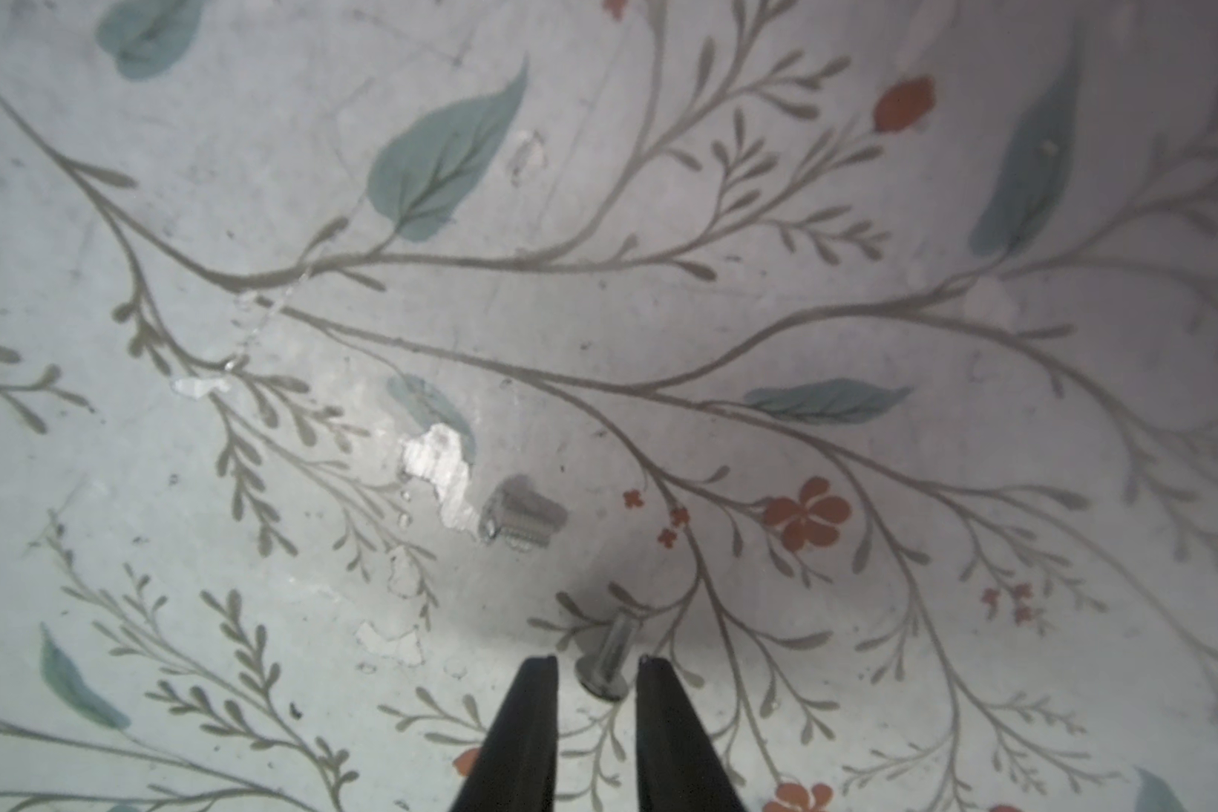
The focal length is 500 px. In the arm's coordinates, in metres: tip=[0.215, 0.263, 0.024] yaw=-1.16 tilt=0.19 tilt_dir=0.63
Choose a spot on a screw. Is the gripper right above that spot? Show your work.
Screw: pixel (597, 669)
Spot straight below the gripper: (600, 638)
Gap right in the picture ≈ 0.000 m
Gap up in the picture ≈ -0.009 m
Picture right, in the arm's axes = (cos(yaw), sin(yaw)) = (cos(-1.16), sin(-1.16)) = (0.399, -0.917)
Picture up, in the arm's axes = (-sin(yaw), cos(yaw)) = (0.917, 0.399)
Move = gap right · picture right + gap up · picture up = 0.000 · (0.399, -0.917) + (-0.009) · (0.917, 0.399) = (-0.008, -0.004) m
Goal = tip + move = (0.215, 0.263) + (-0.008, -0.004) = (0.207, 0.259) m
Distance to move = √((-0.008)² + (-0.004)²) = 0.009 m
Lined up (within 0.02 m)? 0.009 < 0.02, so yes
